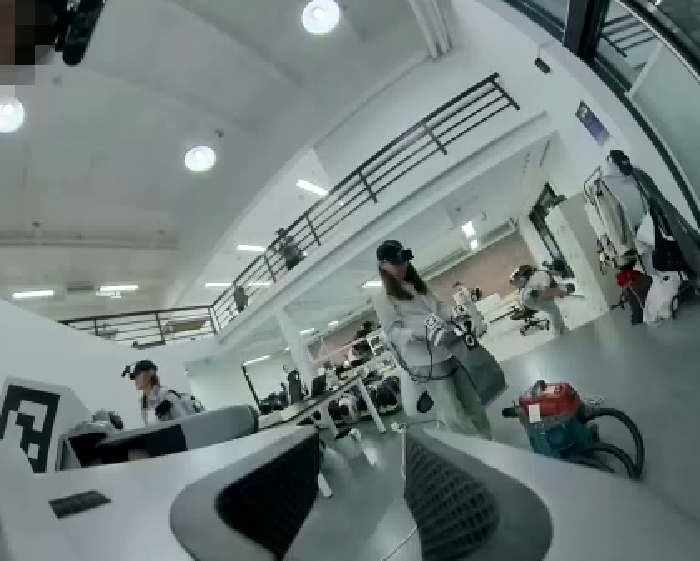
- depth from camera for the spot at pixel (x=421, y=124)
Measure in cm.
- Roughly 358.0cm.
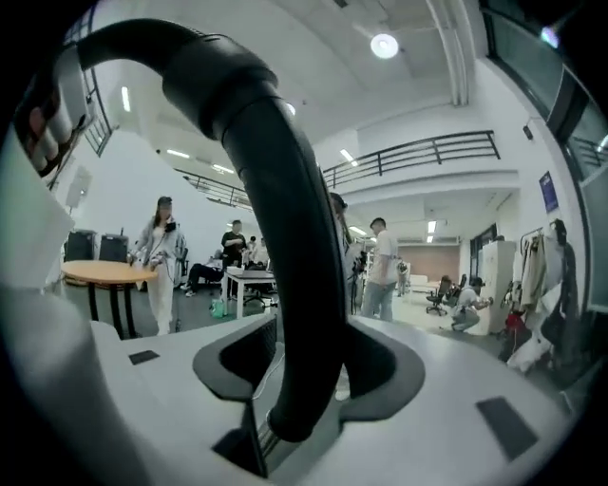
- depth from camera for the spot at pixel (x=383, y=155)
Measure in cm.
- Roughly 283.3cm.
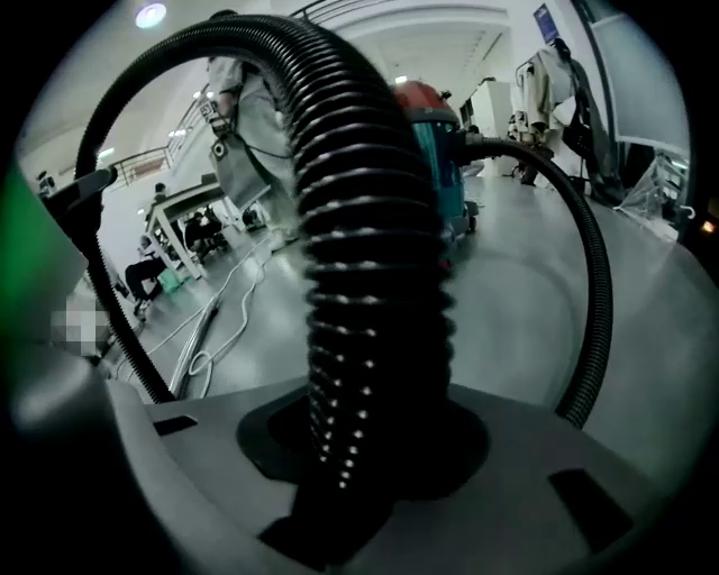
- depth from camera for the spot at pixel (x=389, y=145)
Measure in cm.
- Roughly 9.9cm.
